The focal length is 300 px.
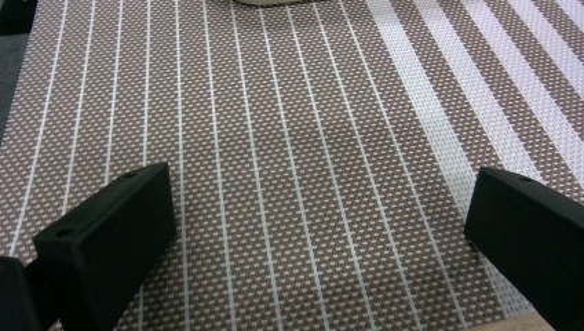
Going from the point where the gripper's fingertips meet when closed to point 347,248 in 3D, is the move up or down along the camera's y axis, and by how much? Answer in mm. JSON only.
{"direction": "down", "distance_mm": 18}

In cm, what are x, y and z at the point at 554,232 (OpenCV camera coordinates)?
(5.2, 1.3, 5.9)

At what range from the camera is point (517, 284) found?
69 mm

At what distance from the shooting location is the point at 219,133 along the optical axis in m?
0.11

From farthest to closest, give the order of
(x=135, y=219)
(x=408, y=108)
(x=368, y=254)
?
1. (x=408, y=108)
2. (x=368, y=254)
3. (x=135, y=219)

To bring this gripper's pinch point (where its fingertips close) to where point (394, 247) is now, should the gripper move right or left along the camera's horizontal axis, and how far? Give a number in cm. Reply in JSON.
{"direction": "right", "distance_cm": 2.2}

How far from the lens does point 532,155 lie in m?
0.11

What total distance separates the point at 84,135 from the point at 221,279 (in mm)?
75

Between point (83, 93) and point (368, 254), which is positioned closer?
point (368, 254)

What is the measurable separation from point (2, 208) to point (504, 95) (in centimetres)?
18.7

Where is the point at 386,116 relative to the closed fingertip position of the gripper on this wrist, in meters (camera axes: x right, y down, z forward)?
(0.026, -0.026, 0.001)

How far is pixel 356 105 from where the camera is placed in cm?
11.6

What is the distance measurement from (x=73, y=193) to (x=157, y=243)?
4.7 cm

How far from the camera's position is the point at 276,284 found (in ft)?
0.29

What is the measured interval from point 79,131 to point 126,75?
0.03m

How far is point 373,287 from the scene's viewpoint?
88 mm

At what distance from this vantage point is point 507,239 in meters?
0.07

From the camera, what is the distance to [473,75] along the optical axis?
0.12 m

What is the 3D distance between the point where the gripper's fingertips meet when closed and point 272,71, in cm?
5.1

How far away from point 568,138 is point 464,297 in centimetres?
7.5

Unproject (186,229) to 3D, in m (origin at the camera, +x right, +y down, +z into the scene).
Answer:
(-0.034, 0.020, 0.095)

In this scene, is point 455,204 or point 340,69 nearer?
point 455,204

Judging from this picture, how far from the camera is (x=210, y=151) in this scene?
4.22 inches

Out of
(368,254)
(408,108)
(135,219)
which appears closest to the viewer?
(135,219)

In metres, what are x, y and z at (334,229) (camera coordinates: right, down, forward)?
(0.013, 0.020, 0.095)

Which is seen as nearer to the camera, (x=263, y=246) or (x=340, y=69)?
(x=263, y=246)
